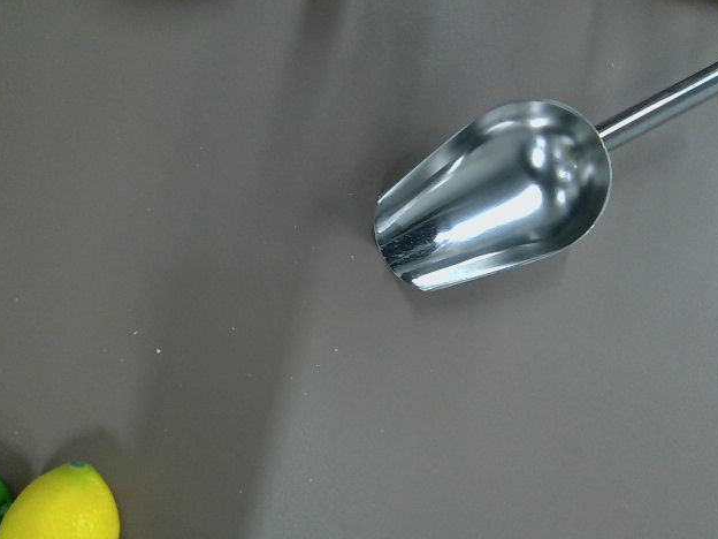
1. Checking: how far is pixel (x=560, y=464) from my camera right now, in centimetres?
It's 35.7 centimetres away.
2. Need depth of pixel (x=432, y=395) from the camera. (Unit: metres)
Approximately 0.358 metres.
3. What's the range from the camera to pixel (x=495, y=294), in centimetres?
I'd say 36.2 centimetres.
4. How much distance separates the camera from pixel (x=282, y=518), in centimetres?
Estimated at 35.3 centimetres.
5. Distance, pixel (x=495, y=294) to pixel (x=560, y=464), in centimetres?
Looks like 12.2 centimetres.
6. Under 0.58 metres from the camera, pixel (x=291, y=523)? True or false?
true
